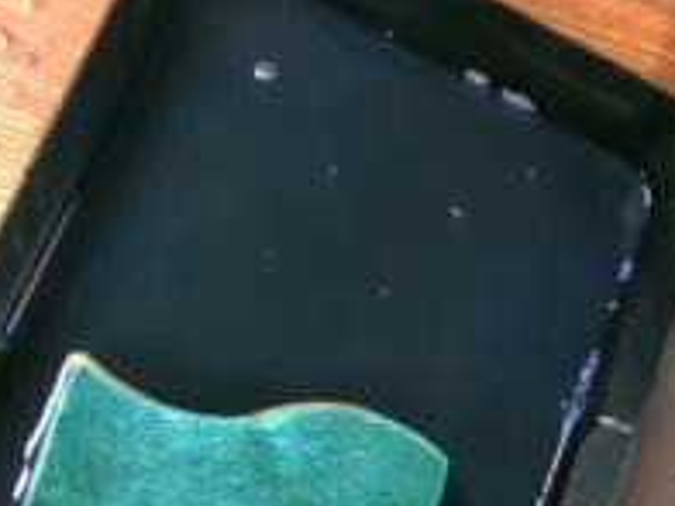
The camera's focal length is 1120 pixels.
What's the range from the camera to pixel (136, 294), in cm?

About 34.6 cm.

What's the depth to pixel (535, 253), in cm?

About 36.9 cm.

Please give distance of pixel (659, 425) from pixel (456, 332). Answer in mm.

About 78 mm.

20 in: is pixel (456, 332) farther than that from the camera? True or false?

False.

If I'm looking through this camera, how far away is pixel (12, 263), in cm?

About 31.9 cm.

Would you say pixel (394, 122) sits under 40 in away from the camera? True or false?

True.

